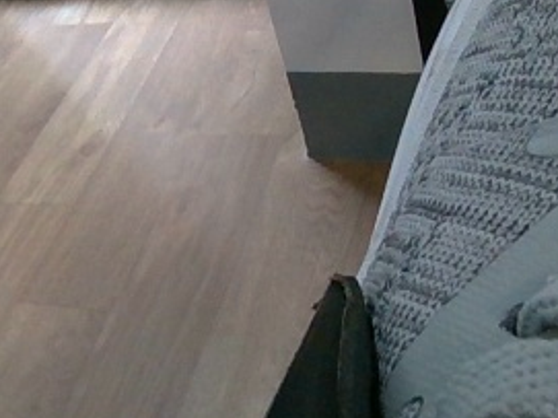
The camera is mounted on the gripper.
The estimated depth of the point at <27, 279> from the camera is 33.7 in.
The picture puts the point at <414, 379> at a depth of 3.1 in.
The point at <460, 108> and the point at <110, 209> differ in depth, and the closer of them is the point at <460, 108>.
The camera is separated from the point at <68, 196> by 36.6 in.
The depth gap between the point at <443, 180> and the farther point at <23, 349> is 27.4 in.
